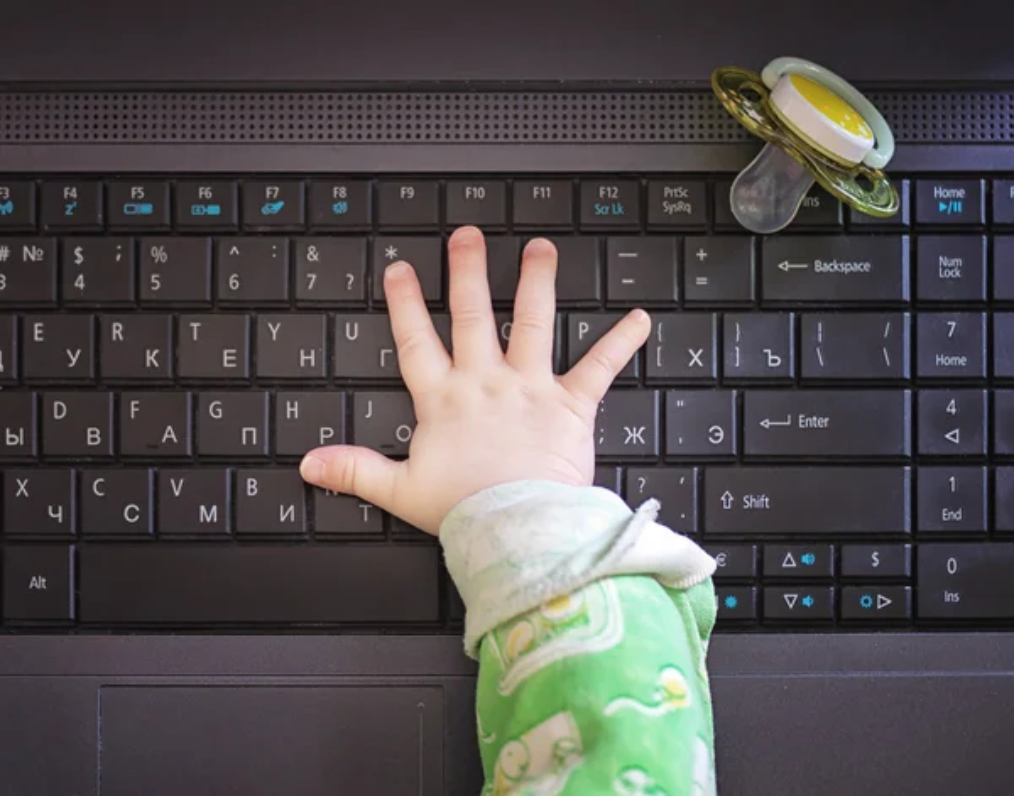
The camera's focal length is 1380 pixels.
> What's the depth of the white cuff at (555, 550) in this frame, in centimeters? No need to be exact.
31 centimeters.
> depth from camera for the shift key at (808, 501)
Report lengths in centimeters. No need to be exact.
34 centimeters.
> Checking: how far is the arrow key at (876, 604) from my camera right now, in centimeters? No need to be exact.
34 centimeters.
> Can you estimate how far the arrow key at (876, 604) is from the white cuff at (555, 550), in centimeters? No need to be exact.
9 centimeters.
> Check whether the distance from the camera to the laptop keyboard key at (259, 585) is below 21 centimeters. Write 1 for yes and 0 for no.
0
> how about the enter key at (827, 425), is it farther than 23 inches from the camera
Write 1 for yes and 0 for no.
0
